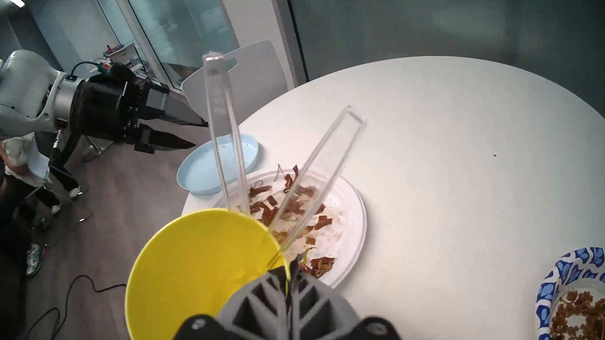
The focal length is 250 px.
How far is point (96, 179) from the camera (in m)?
2.48
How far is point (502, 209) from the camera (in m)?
0.30
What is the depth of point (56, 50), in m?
3.96
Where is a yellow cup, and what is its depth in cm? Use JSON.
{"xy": [210, 252], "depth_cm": 16.0}
